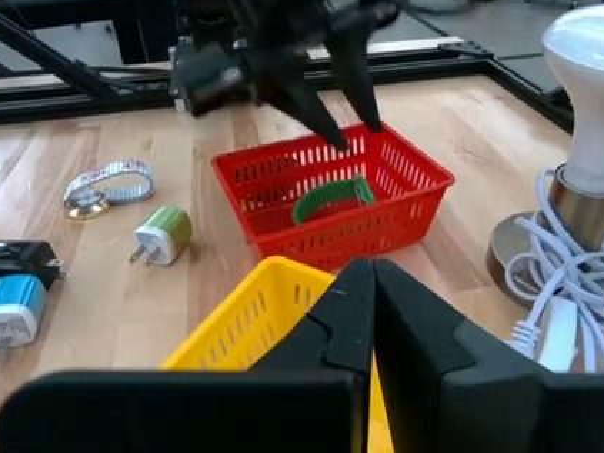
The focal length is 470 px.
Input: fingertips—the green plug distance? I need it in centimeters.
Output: 25.5 cm
